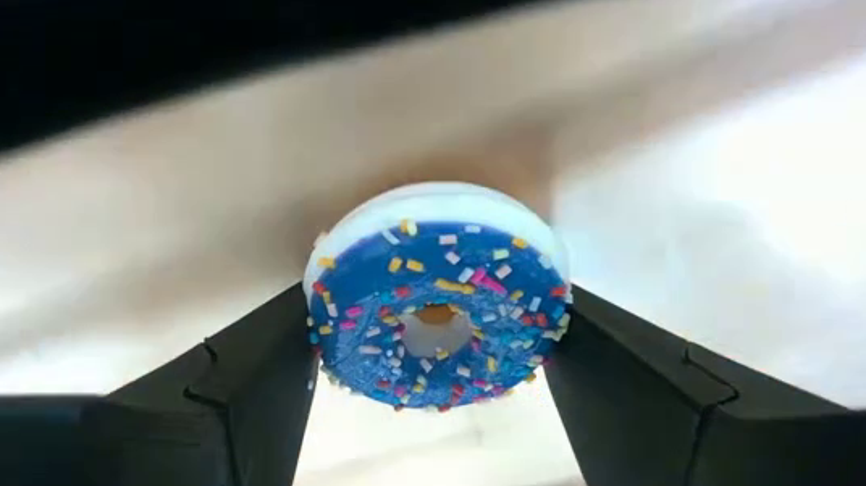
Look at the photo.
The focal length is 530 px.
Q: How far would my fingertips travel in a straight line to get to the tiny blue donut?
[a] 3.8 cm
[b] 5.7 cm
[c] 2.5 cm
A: c
